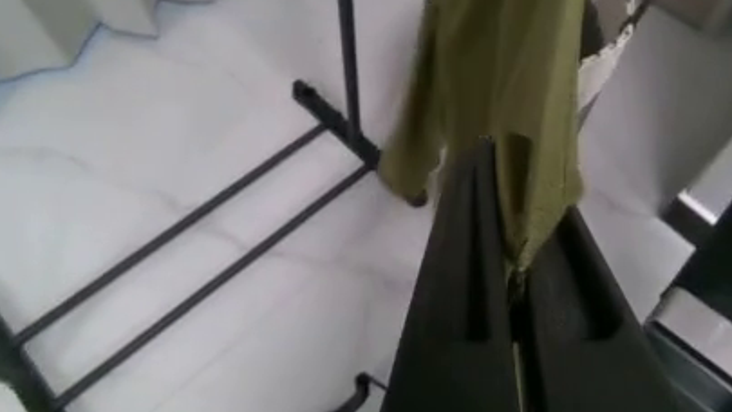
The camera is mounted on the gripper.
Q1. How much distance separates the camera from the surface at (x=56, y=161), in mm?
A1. 1289 mm

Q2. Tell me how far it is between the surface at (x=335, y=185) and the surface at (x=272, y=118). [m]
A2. 0.227 m

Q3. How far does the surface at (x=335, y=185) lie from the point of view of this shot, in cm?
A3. 123.1 cm

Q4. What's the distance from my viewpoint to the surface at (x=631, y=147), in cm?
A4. 126.3 cm

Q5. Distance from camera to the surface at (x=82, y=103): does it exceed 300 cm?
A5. No

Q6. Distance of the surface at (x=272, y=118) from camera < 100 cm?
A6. No

